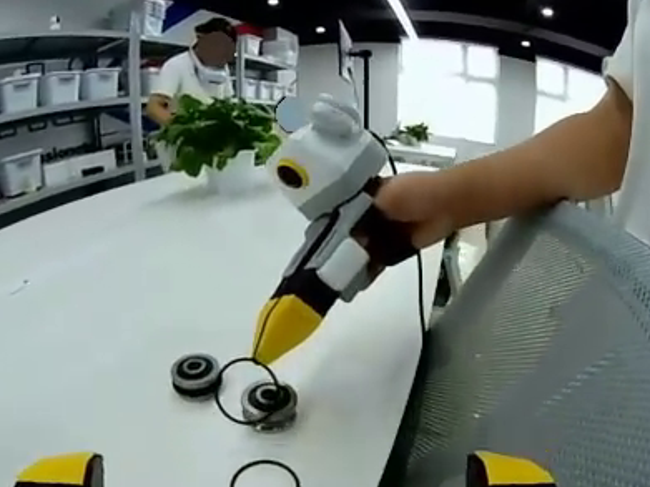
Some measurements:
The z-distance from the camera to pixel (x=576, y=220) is nine inches.
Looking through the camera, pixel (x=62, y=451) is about seven inches away.
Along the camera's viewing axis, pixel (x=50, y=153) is eighty-three inches out.
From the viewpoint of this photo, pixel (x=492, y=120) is one hundred ninety-eight inches away.
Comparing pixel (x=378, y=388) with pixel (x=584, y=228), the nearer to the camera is pixel (x=584, y=228).
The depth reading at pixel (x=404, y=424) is eleven inches.
